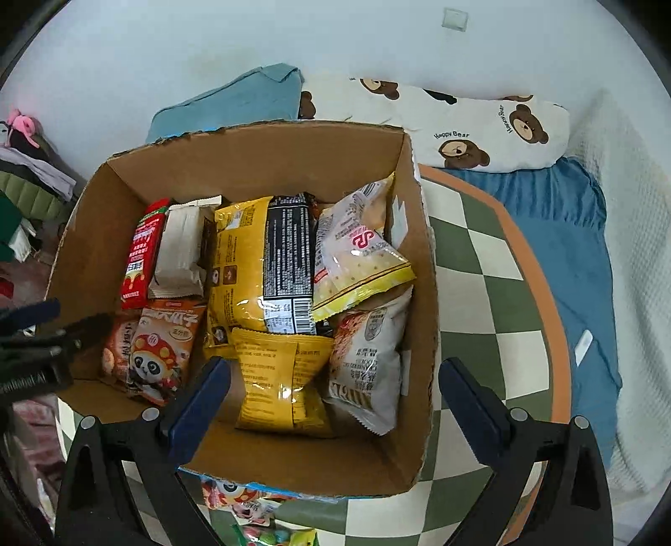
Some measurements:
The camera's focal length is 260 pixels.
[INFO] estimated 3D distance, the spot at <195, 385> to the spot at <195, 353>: 0.169 metres.
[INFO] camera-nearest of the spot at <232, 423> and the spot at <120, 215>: The spot at <232, 423>.
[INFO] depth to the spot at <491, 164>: 0.665 metres.
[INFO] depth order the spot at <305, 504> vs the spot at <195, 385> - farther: The spot at <305, 504>.
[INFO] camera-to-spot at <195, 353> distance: 0.223 metres.
